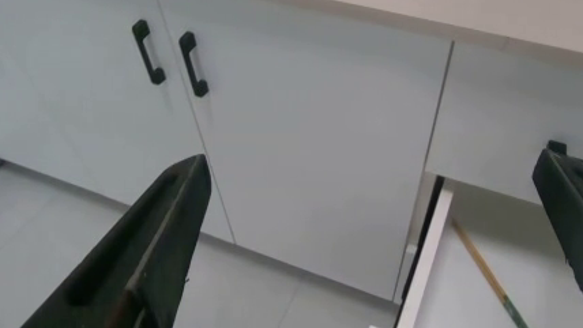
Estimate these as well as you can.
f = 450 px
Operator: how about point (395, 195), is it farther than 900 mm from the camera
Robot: no
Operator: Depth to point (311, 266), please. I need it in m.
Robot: Close to 0.924 m.
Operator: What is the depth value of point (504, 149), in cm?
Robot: 50.1 cm, roughly.
